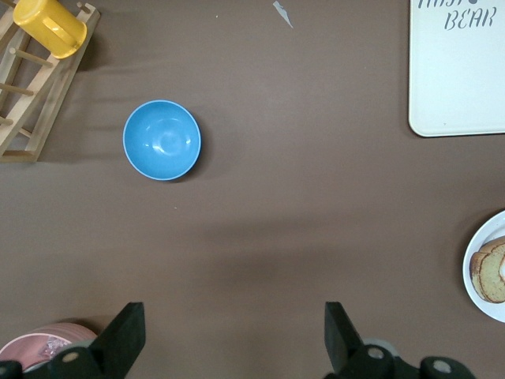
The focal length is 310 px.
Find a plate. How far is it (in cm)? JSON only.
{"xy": [493, 229], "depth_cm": 54.2}
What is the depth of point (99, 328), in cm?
62.1
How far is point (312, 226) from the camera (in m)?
0.574
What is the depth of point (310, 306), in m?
0.593
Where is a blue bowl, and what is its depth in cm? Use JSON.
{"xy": [162, 138], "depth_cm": 55.3}
